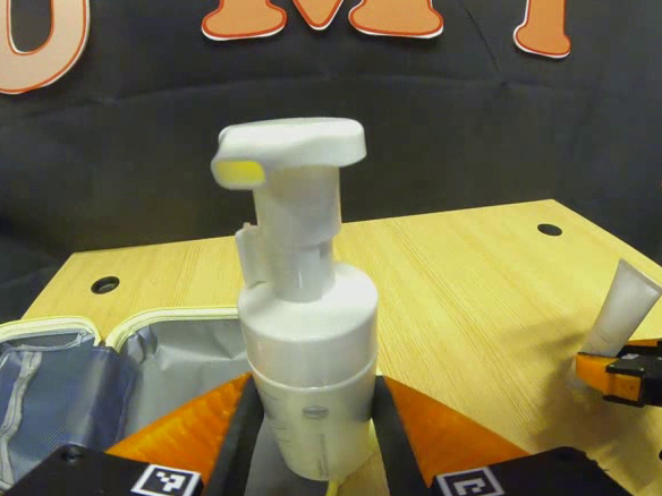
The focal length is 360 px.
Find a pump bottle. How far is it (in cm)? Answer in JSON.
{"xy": [303, 327], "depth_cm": 9.9}
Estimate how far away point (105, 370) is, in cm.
31.6
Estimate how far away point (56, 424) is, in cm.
25.3
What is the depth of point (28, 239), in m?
0.595
